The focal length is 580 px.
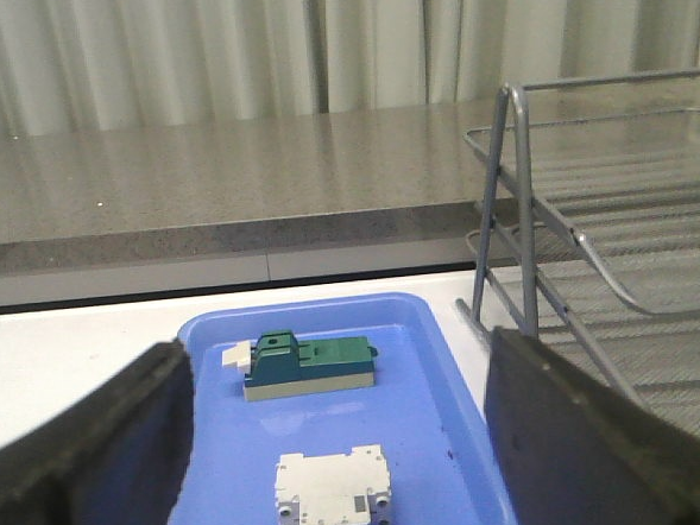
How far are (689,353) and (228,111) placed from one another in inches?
37.26

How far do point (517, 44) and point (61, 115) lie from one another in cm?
94.3

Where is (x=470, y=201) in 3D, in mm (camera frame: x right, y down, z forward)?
(148, -76, 719)

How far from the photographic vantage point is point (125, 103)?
1.172m

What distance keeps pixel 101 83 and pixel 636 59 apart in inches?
42.53

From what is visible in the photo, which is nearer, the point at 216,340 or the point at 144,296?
the point at 216,340

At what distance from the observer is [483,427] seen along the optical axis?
452 mm

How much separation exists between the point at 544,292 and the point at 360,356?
182 mm

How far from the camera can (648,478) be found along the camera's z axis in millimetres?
69

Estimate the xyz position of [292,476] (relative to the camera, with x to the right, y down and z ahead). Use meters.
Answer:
(-0.039, 0.146, 0.406)

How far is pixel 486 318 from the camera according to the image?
636 mm

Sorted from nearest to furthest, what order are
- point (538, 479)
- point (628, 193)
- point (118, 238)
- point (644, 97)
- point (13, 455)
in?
point (13, 455) < point (538, 479) < point (628, 193) < point (118, 238) < point (644, 97)

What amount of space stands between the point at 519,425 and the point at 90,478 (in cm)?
6.9

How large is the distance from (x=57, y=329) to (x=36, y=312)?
6.5cm

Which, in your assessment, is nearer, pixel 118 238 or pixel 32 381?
pixel 32 381

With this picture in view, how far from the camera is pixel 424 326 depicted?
0.583 metres

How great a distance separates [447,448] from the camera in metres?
0.472

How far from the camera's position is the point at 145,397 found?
0.089 metres

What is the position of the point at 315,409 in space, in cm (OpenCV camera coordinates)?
(-3.1, 13.0, 52.3)

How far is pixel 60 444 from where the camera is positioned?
7.3 cm

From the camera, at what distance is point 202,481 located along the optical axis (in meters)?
0.455

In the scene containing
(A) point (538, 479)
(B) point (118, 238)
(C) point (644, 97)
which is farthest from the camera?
(C) point (644, 97)

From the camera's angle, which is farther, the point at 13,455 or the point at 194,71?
the point at 194,71
